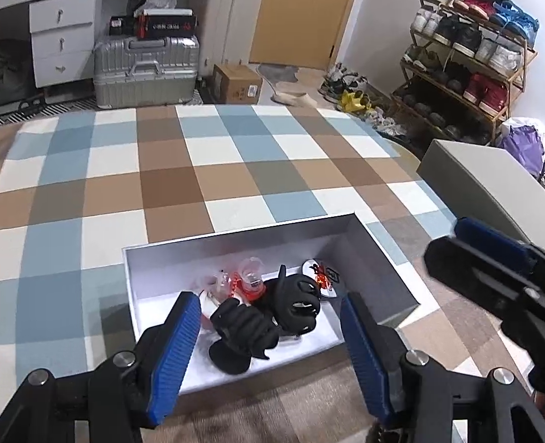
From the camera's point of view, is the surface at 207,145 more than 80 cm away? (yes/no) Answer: no
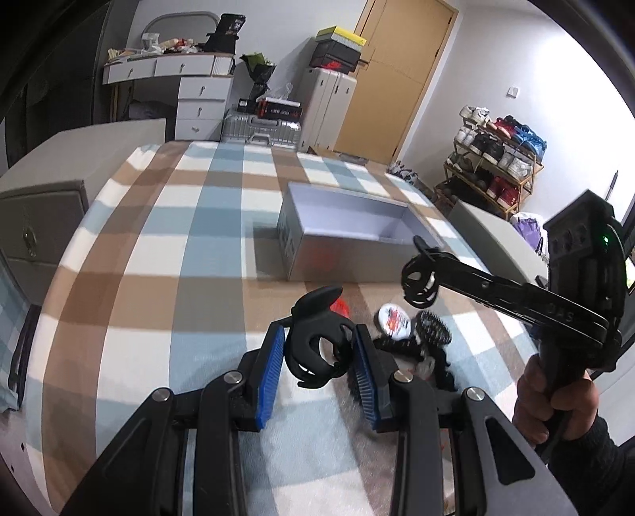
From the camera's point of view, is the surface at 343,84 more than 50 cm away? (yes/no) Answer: yes
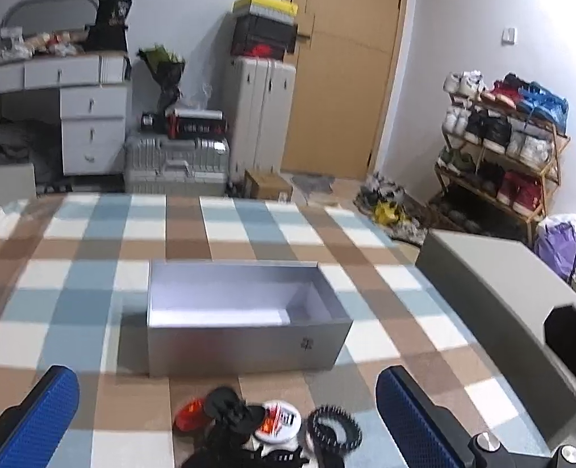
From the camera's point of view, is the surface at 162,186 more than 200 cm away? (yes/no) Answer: no
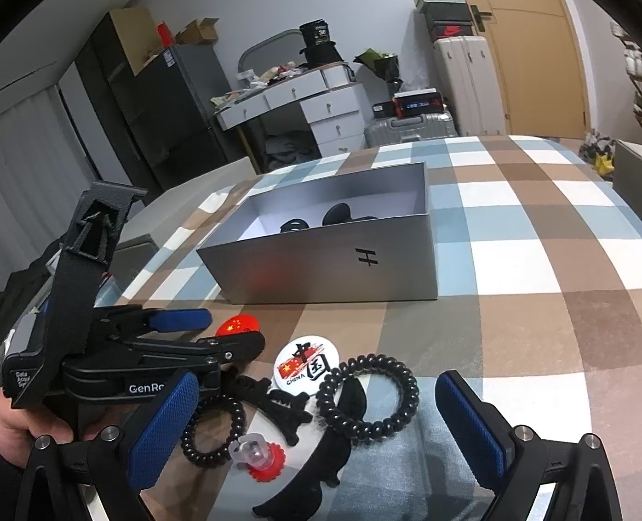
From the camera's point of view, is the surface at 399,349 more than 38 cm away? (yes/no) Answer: no
